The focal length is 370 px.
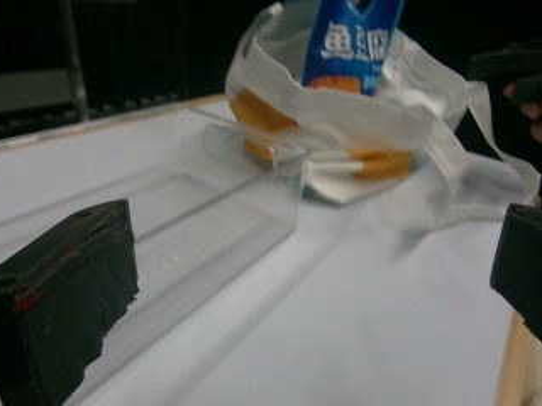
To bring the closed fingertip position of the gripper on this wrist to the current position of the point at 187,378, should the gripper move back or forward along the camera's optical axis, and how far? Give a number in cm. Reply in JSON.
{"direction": "forward", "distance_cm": 9.0}

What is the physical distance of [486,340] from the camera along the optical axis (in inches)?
9.69

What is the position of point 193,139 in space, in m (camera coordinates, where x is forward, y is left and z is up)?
(0.378, 0.079, 0.065)

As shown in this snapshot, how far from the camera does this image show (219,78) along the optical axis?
1629 millimetres

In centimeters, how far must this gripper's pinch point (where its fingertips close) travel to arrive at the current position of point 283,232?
20.6

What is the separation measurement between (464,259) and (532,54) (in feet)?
0.805

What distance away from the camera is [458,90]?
472 millimetres

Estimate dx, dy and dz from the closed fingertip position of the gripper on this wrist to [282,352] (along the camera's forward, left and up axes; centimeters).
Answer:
(11.0, 0.6, -8.4)

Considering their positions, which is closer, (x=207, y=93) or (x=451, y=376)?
(x=451, y=376)

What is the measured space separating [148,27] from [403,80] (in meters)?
1.887

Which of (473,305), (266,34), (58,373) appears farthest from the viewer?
(266,34)

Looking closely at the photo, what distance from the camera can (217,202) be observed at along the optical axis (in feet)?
0.745

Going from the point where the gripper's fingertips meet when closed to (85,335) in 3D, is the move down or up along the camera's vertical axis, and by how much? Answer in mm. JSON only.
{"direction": "down", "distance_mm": 18}

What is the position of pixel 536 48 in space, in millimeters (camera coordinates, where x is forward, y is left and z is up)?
(392, -290, 169)

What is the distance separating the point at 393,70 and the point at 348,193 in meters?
0.260

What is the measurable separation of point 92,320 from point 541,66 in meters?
0.485

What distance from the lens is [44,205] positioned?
33.0 cm

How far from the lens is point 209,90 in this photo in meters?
1.649

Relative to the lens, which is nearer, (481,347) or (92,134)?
(481,347)

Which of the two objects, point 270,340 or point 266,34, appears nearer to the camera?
point 270,340

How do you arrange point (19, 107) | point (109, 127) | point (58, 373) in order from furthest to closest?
point (19, 107) > point (109, 127) > point (58, 373)

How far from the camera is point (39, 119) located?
2007 millimetres

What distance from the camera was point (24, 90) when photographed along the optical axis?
5.159 feet

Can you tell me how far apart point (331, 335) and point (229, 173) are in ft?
0.647

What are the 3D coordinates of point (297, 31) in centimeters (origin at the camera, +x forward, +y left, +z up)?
(42.6, -3.1, 20.0)

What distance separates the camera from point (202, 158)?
383 mm

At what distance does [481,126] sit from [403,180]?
0.356ft
